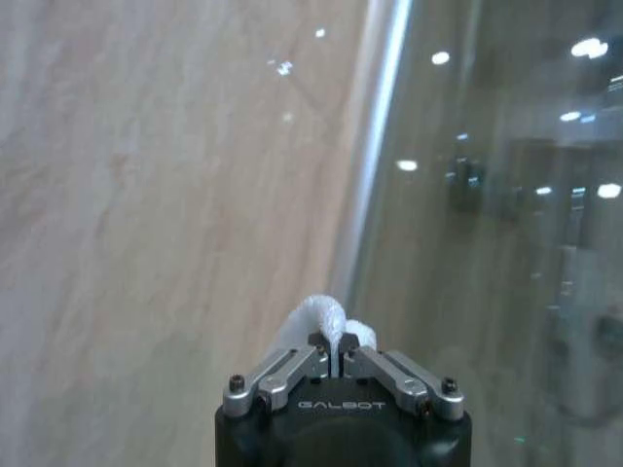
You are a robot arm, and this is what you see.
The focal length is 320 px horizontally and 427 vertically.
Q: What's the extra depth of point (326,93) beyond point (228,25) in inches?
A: 5.5 inches
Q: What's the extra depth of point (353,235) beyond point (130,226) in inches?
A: 10.3 inches
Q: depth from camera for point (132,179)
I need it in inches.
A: 9.8 inches
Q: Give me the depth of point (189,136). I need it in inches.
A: 11.2 inches
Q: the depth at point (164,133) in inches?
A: 10.4 inches
